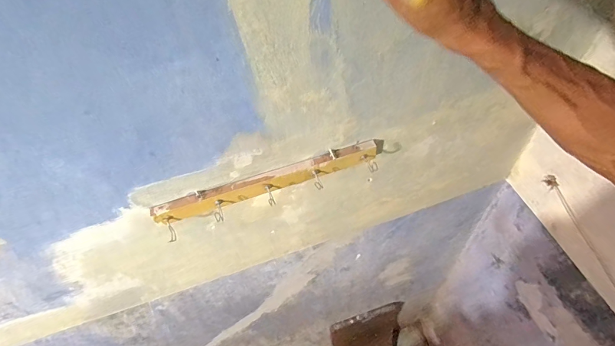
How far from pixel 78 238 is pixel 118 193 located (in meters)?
0.129

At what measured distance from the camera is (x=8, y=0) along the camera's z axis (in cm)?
33.3

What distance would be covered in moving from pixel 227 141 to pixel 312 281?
67.0 centimetres

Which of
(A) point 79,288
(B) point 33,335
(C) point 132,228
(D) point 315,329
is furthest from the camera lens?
(D) point 315,329

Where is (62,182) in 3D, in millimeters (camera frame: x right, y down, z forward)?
(-334, 13, 489)

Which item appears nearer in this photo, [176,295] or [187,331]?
[176,295]

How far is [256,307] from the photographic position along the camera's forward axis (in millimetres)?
1090

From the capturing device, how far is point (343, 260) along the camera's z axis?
101.7 cm

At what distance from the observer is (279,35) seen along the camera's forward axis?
0.422m

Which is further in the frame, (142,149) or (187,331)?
(187,331)

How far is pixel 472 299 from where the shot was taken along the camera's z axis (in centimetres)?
134.3

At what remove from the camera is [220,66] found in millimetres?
430

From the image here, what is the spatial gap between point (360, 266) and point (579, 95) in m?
0.872

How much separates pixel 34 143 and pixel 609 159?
61.1cm

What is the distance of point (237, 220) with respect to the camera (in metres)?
0.700

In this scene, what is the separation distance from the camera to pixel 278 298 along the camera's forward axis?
1097 mm

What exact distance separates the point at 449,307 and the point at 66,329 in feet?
4.522

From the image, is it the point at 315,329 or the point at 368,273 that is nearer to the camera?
the point at 368,273

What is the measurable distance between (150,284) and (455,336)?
4.397ft

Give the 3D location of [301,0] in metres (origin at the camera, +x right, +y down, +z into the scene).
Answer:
(-0.006, -0.196, 0.398)

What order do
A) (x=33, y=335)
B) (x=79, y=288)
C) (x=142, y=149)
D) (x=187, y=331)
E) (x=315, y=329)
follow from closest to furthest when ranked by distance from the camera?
(x=142, y=149) → (x=79, y=288) → (x=33, y=335) → (x=187, y=331) → (x=315, y=329)

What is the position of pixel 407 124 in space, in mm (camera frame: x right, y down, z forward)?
(182, -88, 639)

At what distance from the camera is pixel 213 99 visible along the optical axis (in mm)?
466
